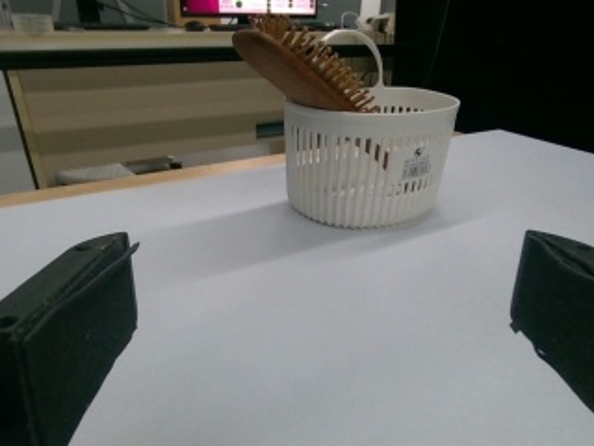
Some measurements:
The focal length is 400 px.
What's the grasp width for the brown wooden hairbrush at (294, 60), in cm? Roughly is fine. 5 centimeters.
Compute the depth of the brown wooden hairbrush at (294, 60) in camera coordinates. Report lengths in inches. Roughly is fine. 11 inches.
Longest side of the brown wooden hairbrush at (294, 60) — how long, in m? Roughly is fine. 0.09 meters.
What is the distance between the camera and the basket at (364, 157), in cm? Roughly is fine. 32 centimeters.
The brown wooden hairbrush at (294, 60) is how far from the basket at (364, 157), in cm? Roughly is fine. 9 centimeters.
